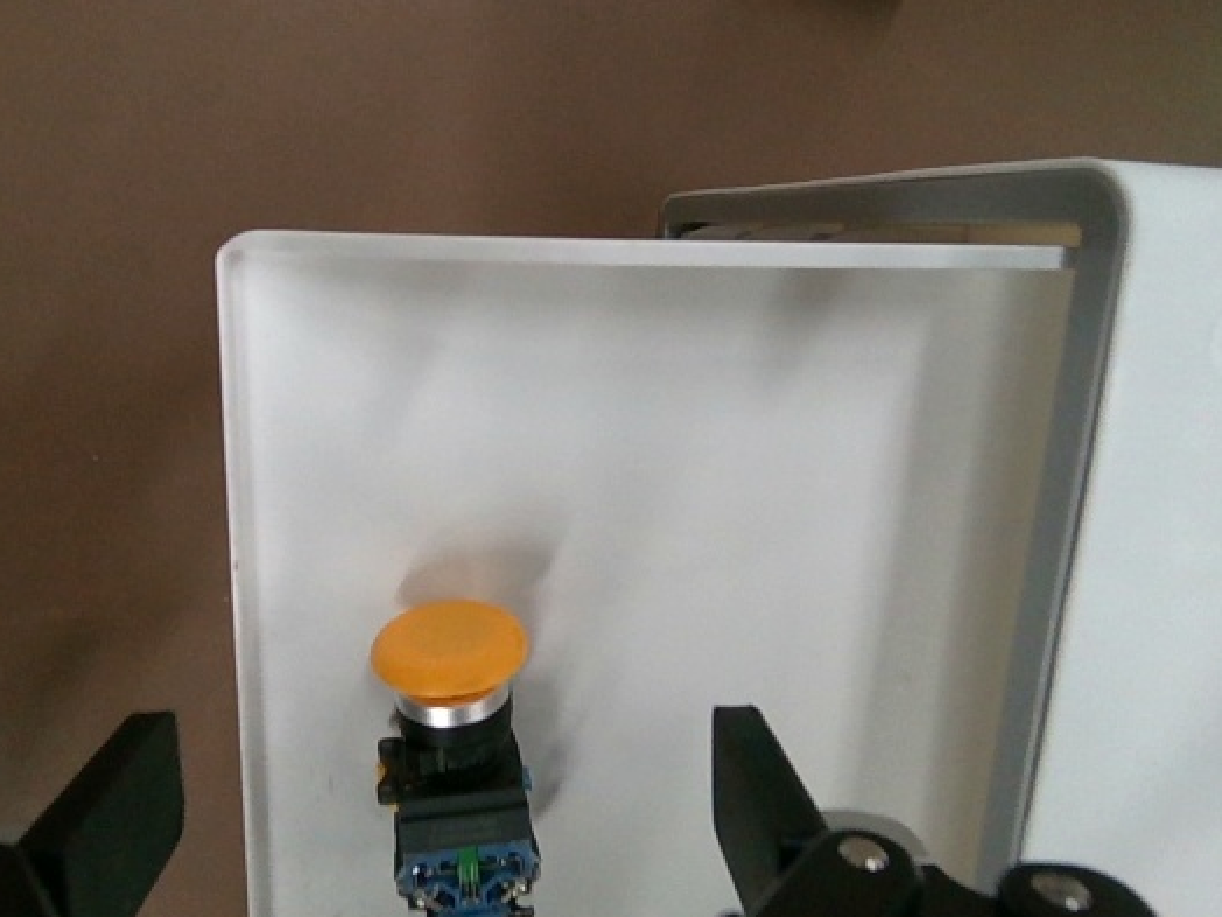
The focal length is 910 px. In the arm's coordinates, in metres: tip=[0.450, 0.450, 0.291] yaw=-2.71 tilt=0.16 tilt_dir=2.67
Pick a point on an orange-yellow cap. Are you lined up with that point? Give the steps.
Orange-yellow cap: at (446, 649)
Spot straight below the gripper: (434, 552)
Error right in the picture ~ 0.002 m
Error up in the picture ~ -0.016 m
Picture right, in the arm's axes = (cos(yaw), sin(yaw)) = (cos(-2.71), sin(-2.71)) = (-0.908, -0.418)
Picture up, in the arm's axes = (-sin(yaw), cos(yaw)) = (0.418, -0.908)
Move = error right * picture right + error up * picture up = 0.002 * (-0.908, -0.418) + (-0.016) * (0.418, -0.908) = (-0.009, 0.014) m
New position = tip + move = (0.450, 0.450) + (-0.009, 0.014) = (0.441, 0.464) m
Distance to move = sqrt((-0.009)**2 + 0.014**2) = 0.017 m
Lined up (within 0.02 m)? 0.017 < 0.02, so yes
